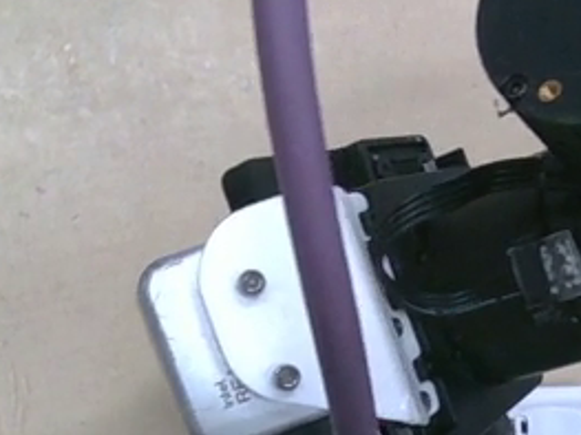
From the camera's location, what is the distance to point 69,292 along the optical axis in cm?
35.9

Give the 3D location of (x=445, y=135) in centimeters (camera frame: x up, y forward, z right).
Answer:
(3.6, 43.6, 7.1)

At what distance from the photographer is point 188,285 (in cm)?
18.6

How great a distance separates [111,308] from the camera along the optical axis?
1.191ft

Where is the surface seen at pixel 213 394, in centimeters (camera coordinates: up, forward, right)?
(-3.4, 18.3, -1.5)

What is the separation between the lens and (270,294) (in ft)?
0.609

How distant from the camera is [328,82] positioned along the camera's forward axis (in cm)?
42.3

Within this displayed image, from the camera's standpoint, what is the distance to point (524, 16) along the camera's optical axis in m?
0.175

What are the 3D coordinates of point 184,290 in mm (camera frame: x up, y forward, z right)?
(-14, 186, -20)

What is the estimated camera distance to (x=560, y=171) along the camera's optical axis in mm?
226

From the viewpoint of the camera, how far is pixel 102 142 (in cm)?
38.1

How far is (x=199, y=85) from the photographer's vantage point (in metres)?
0.401
